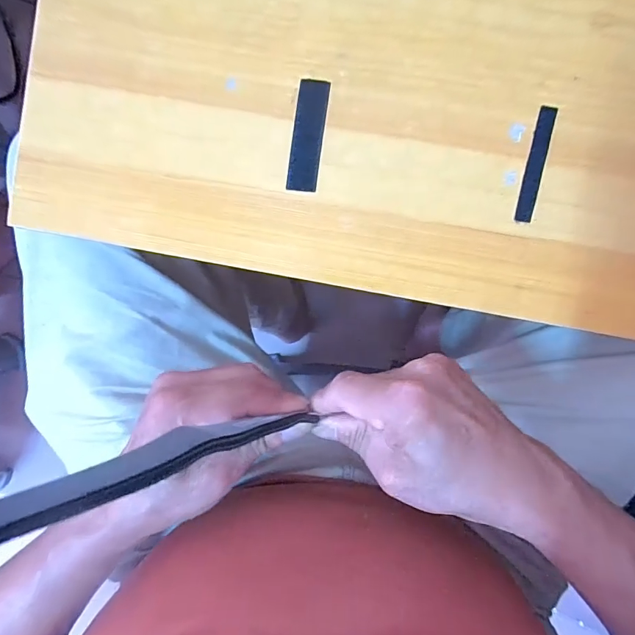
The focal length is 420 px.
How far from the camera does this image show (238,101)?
271 millimetres

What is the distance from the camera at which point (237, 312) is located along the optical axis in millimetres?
446

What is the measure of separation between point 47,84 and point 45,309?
163mm

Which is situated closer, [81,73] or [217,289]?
[81,73]

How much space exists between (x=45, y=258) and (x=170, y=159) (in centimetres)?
14.3

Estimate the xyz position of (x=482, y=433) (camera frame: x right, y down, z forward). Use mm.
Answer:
(85, 59, 214)

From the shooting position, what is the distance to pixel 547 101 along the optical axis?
0.258 m

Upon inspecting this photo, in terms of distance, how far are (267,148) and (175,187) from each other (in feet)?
0.213

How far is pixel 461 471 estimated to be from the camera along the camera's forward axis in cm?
20.7

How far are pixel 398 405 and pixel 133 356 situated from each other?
22.6 centimetres

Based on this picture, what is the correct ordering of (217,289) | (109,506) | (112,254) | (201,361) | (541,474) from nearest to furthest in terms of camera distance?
(541,474) < (109,506) < (112,254) < (201,361) < (217,289)

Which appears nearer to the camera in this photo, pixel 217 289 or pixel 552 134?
pixel 552 134

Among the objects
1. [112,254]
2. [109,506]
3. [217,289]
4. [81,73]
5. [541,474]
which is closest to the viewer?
[541,474]

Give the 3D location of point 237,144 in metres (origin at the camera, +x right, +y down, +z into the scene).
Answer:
(-0.052, -0.112, 0.270)

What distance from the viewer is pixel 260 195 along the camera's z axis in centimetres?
27.1

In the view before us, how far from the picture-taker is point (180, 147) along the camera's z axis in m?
0.272

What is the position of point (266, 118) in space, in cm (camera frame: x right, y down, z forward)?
(-3.3, -12.8, 26.9)

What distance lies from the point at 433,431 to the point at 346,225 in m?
0.138

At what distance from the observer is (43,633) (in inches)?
9.89

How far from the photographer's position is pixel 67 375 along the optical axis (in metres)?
0.324

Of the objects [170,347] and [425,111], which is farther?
[170,347]

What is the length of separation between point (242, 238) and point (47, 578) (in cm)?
23.2

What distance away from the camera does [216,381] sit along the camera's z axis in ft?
0.774
